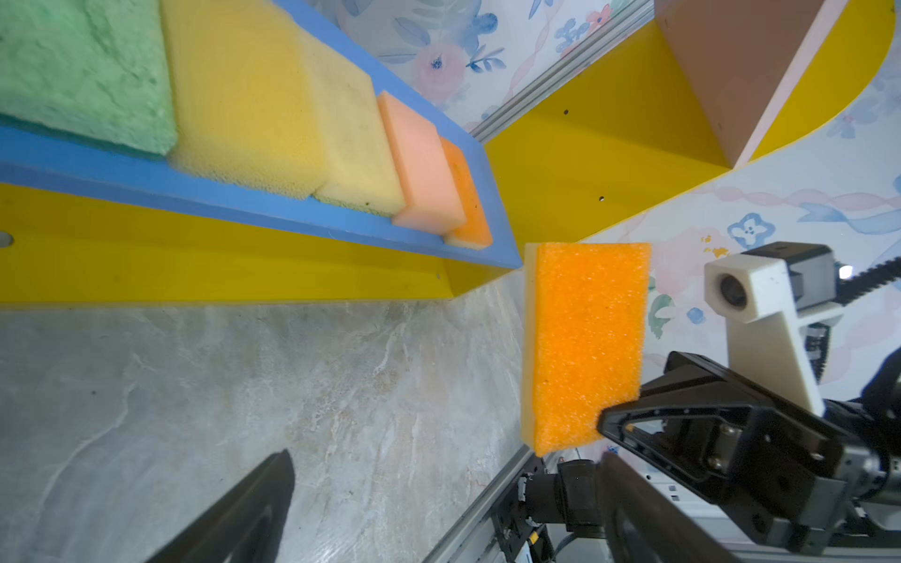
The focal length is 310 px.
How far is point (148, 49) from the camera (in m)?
0.129
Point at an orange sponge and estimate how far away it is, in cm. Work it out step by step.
Location: (585, 341)
Edges: (585, 445), (587, 244)
Size in pixels = sqrt((587 - 585)^2 + (445 - 244)^2) = 201 px
Real size ≈ 11.4 cm
Depth = focal length * real size / size in pixels = 310 * 11.4 / 201 = 17.6 cm
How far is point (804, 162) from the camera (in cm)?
53.9
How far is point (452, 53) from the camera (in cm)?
65.6
